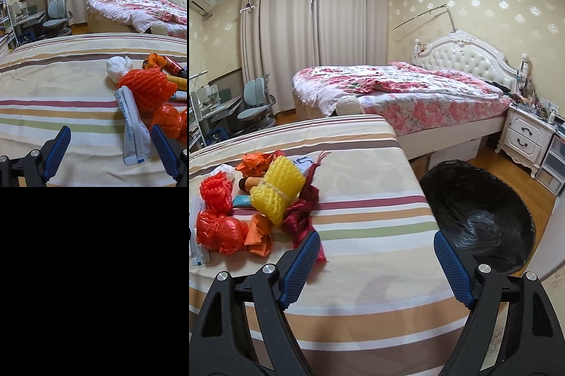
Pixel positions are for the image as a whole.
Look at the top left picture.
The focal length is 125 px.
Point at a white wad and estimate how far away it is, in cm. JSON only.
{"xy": [118, 69], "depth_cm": 19.9}
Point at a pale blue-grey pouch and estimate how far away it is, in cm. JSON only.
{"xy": [133, 131], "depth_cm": 13.2}
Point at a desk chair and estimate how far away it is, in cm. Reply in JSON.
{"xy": [57, 17], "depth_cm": 191.5}
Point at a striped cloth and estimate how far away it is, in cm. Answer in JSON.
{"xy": [44, 88], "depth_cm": 21.7}
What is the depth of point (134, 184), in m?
0.111
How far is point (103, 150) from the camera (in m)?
0.140
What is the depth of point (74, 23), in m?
2.439
